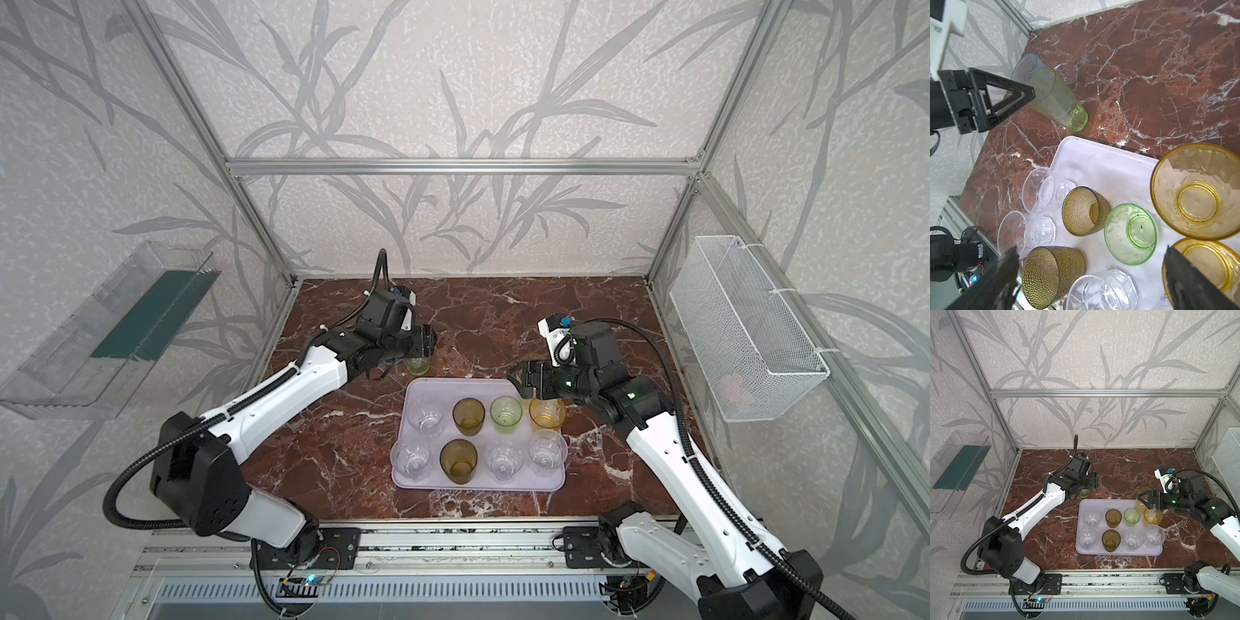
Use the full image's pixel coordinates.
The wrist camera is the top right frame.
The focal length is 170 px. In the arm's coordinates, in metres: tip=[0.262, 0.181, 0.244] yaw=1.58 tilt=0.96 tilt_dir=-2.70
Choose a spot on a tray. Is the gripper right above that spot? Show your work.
Tray: pixel (1102, 166)
Spot straight below the gripper: (1153, 241)
Gap right in the image ~ -0.106 m
Gap up in the image ~ 0.131 m
Image right, in the arm's axes = (cos(yaw), sin(yaw)) = (cos(1.58), sin(1.58)) = (-0.009, 1.000)
Image up, in the arm's axes = (-sin(yaw), cos(yaw)) = (-1.000, -0.009)
Move = gap right * image right + gap up * image up = -0.106 * (-0.009, 1.000) + 0.131 * (-1.000, -0.009) = (-0.130, -0.107) m
Target = tip + move = (0.262, 0.181) + (-0.130, -0.107) = (0.132, 0.074) m
Length of the move = sqrt((-0.130)**2 + (-0.107)**2) = 0.168 m
Lined up (within 0.02 m)? 0.168 >= 0.02, so no
